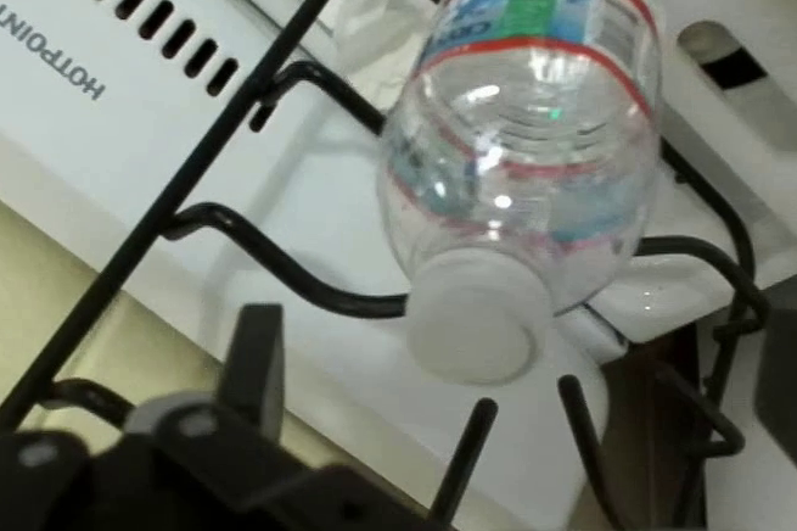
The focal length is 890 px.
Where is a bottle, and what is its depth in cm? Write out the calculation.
Location: (518, 139)
Edge pixels: (392, 110), (654, 117)
Span in the image = sqrt((654 - 392)^2 + (117 - 110)^2) = 262 px
Real span: about 5.8 cm
Depth = focal length * real span / span in the image = 890 * 5.8 / 262 = 19.7 cm
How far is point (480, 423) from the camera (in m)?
0.266
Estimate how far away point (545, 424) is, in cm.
40.9
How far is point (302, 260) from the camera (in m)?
0.352
